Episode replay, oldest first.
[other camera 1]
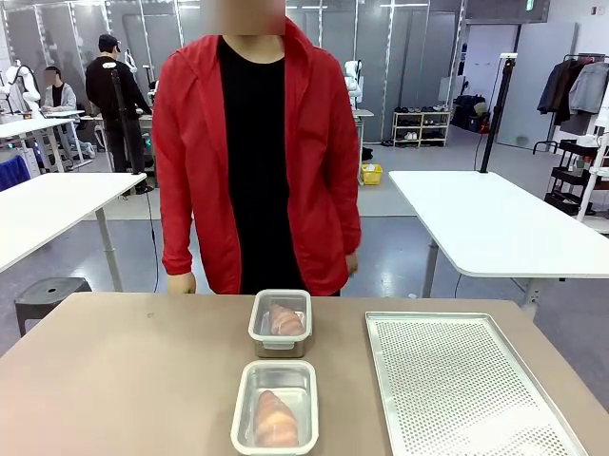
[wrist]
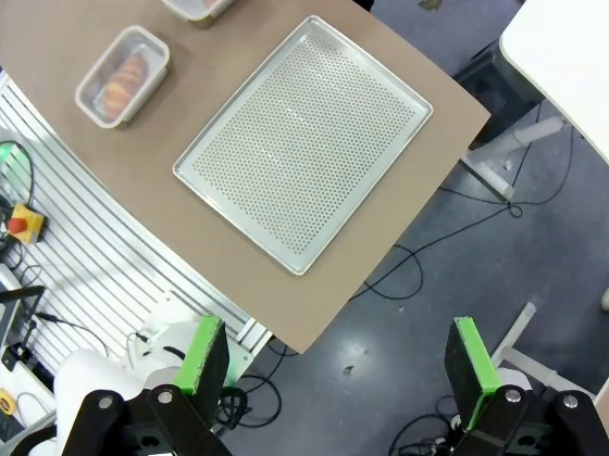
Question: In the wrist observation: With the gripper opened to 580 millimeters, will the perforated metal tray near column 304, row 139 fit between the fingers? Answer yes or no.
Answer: Yes

